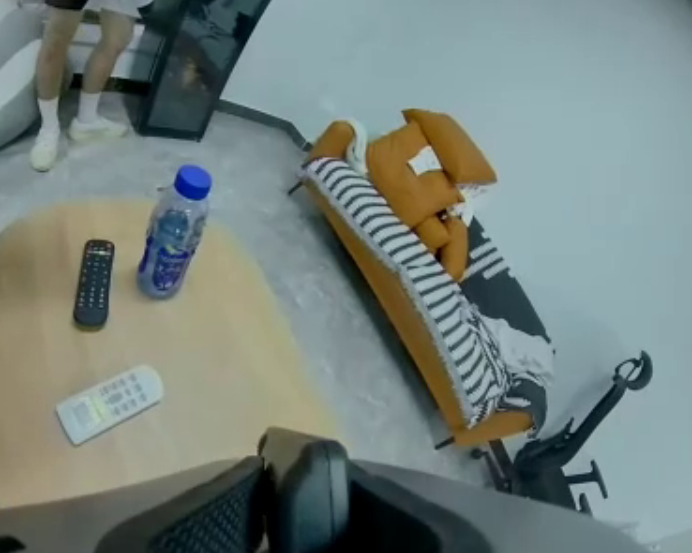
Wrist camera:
Give me the depth of the spot at pixel (160, 315). Tell me briefly.

About 357 millimetres.

Say which is nearer to the lens: the spot at pixel (285, 323) or the spot at pixel (220, 169). Tell me briefly.

The spot at pixel (285, 323), it seems.

How far away from the viewer does the spot at pixel (332, 270) sit? Tell me briefly.

Estimated at 1545 millimetres.

Find the difference in distance from the camera, the spot at pixel (499, 486) versus the spot at pixel (456, 493). Tell me briefly.

Just about 1379 millimetres.

Estimate depth: the spot at pixel (130, 195). Tell me briefly.

The camera is 945 millimetres from the spot at pixel (130, 195).

